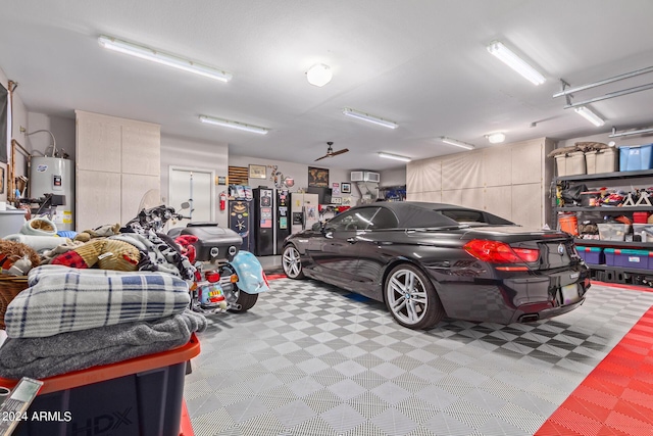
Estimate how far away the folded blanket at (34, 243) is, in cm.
129.9
